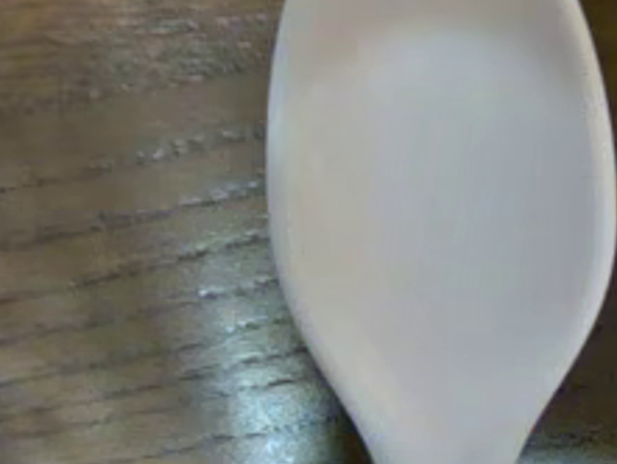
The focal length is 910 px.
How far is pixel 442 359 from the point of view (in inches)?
3.71

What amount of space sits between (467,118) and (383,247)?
0.62 inches

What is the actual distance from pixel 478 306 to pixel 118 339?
4.0cm

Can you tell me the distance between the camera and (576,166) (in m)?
0.09

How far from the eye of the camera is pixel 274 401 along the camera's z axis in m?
0.10

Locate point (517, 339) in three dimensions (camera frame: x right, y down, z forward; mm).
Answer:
(22, 11, 92)

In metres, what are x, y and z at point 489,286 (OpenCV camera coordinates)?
(0.019, 0.006, 0.091)

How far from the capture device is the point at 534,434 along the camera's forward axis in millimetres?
96

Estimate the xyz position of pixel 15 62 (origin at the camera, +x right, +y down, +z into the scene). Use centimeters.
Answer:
(-2.9, -1.7, 10.2)

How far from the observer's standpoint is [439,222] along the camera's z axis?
9.1 cm

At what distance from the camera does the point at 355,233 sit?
0.306 feet

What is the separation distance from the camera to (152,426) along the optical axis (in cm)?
10.8

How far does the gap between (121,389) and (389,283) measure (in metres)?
0.03

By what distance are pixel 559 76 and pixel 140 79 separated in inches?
1.67

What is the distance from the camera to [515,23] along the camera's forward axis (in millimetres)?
85

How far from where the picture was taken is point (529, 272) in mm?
90
